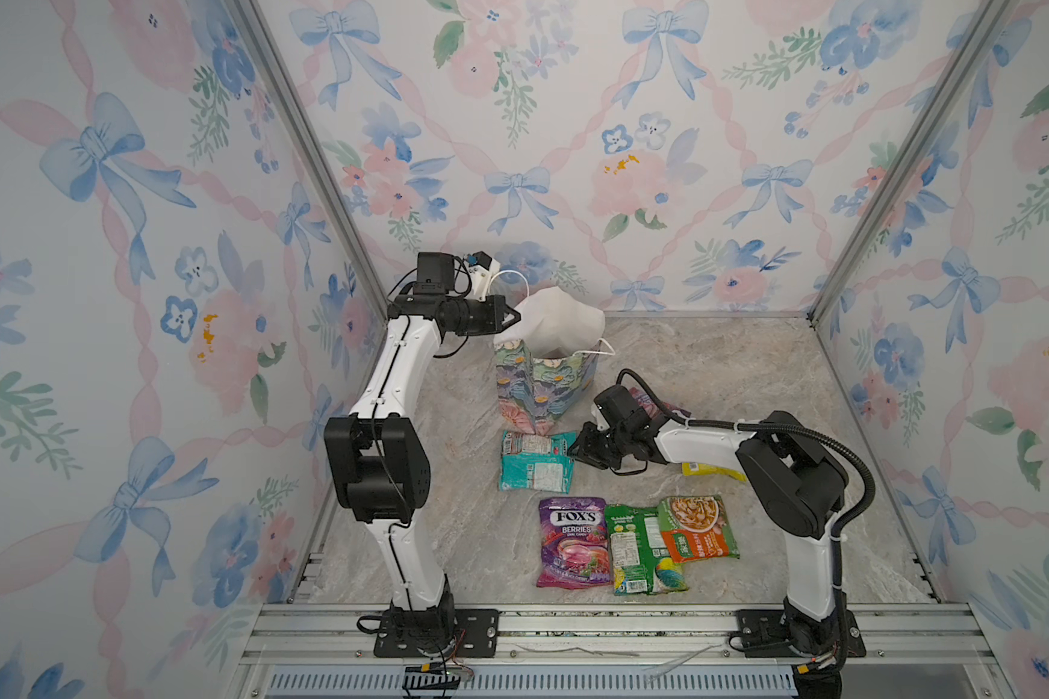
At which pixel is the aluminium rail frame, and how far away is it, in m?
(542, 653), 0.741 m
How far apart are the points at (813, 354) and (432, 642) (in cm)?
104.8
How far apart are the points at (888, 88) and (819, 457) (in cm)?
74.3
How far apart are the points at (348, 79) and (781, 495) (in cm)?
98.4
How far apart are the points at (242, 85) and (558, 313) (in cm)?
64.8
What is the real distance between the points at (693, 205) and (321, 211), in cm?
81.7
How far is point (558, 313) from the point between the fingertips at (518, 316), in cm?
8.4
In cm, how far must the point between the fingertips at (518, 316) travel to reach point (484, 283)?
10.9
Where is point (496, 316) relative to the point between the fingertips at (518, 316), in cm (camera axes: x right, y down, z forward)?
-2.5, 1.2, -10.8
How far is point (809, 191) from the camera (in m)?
0.997
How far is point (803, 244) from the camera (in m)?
1.104
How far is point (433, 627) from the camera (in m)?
0.658
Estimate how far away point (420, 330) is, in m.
0.612
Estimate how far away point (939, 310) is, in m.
0.851
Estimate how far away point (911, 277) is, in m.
0.930
